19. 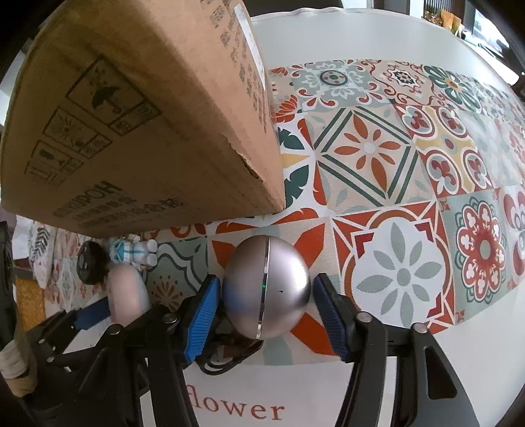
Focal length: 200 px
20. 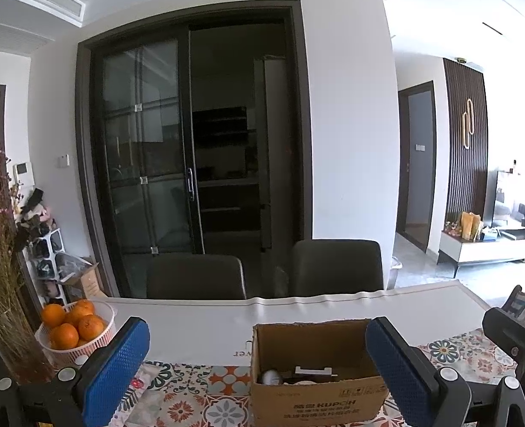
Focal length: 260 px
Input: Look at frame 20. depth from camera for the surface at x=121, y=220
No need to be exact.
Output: 1741mm
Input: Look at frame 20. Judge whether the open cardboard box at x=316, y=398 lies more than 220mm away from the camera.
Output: yes
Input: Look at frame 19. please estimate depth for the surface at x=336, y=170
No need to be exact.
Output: 139mm
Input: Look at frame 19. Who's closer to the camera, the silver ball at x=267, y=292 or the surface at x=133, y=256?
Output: the silver ball at x=267, y=292
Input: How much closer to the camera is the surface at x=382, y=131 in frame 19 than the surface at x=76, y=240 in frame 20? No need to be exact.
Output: 1494mm
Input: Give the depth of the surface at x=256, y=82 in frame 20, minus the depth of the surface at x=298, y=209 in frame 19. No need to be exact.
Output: 1539mm
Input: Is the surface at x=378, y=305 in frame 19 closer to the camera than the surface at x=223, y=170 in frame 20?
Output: yes
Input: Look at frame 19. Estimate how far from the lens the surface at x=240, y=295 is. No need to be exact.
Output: 105mm
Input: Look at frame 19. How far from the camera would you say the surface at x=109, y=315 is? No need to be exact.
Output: 138mm
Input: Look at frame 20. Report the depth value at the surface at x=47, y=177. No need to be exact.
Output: 1513mm
